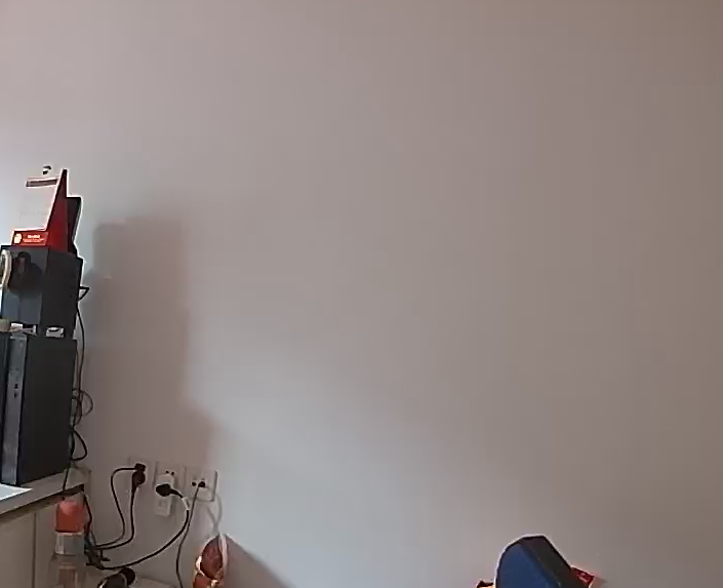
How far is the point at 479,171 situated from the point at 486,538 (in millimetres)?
979

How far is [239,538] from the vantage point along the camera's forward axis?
1584 mm

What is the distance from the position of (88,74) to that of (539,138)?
1380 mm

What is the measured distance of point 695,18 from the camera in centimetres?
178.2

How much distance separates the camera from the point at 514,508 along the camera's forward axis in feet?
5.204

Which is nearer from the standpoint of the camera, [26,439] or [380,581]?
[26,439]

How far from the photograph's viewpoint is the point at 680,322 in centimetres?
165.0

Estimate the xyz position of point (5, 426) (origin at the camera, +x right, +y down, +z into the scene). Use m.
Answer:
(-0.831, 0.305, 1.295)

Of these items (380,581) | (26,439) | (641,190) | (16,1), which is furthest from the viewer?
(16,1)

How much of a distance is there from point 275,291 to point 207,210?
301mm

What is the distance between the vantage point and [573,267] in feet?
5.497

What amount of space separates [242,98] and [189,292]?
23.35 inches

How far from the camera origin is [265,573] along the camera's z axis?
5.149 ft

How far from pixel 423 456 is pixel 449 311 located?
38.2 cm

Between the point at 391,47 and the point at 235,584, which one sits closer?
the point at 235,584

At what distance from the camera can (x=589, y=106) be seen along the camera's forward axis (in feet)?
5.713

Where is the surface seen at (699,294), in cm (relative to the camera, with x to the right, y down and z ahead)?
(99.7, -2.5, 166.0)

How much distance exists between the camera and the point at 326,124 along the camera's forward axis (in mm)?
1743

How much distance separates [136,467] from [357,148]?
107.5 cm

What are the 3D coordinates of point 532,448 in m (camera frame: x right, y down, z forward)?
(0.466, 0.395, 1.608)

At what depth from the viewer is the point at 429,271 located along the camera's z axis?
168.0cm

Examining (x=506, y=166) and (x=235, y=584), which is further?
(x=506, y=166)

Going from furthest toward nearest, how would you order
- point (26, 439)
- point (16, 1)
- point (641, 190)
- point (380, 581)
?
1. point (16, 1)
2. point (641, 190)
3. point (380, 581)
4. point (26, 439)
